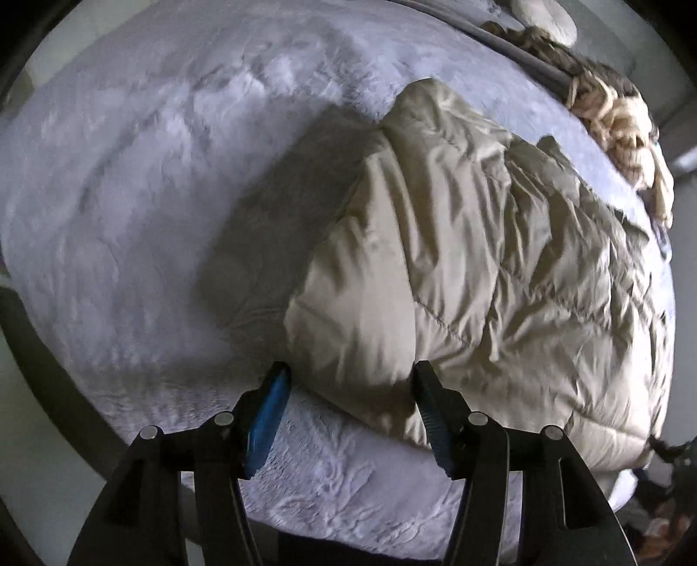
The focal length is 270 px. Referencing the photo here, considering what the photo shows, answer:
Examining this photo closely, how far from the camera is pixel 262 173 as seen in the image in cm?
17.6

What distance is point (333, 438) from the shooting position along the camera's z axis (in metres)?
0.130

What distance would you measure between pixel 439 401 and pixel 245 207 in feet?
0.529

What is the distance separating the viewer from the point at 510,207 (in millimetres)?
159

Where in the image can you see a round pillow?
[543, 16]

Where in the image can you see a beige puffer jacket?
(478, 261)

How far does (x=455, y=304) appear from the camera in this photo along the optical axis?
0.138 m

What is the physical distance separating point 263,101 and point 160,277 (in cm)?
17.8

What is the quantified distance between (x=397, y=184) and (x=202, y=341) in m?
0.137

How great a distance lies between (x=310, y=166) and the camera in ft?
0.615

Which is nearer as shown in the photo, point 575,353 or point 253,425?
point 253,425

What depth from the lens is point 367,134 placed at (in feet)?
0.683

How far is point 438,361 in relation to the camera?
0.451 feet

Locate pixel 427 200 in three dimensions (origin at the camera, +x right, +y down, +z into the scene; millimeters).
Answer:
(40, -50, 134)

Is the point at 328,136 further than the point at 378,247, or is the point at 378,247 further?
the point at 328,136

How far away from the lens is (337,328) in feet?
0.360

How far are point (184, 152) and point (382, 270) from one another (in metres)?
0.186

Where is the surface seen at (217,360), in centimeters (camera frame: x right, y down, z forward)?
(-7.5, 3.6, 13.5)

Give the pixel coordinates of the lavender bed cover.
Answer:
[153, 174]

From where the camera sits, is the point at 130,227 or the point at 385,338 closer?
the point at 385,338
